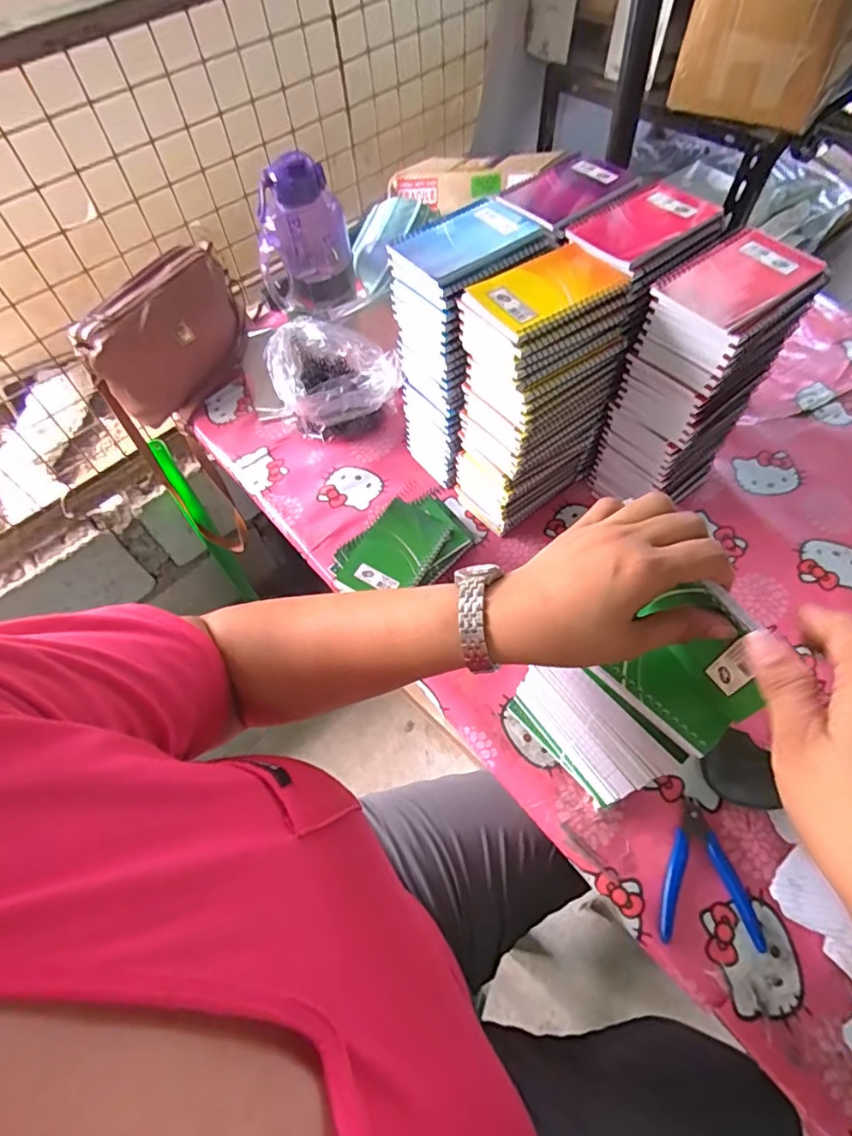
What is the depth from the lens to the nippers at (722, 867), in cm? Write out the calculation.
Edges: (684, 799), (766, 952)
Real size across the view ~ 15.9 cm
Apparent size = sqrt((766 - 684)**2 + (952 - 799)**2) = 174 px
Focal length ~ 540 px
Distance from the camera = focal length * real size / apparent size = 540 * 15.9 / 174 = 49.3 cm
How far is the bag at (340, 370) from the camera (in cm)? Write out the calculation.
Edges: (268, 375), (399, 375)
Real size across the view ~ 18.7 cm
Apparent size = 399 - 268 = 131 px
Distance from the camera = focal length * real size / apparent size = 540 * 18.7 / 131 = 77.1 cm
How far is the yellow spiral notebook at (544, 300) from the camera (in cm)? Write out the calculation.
Edges: (459, 305), (630, 282)
Real size across the view ~ 15.9 cm
Apparent size = sqrt((630 - 459)**2 + (305 - 282)**2) = 173 px
Distance from the camera = focal length * real size / apparent size = 540 * 15.9 / 173 = 49.6 cm
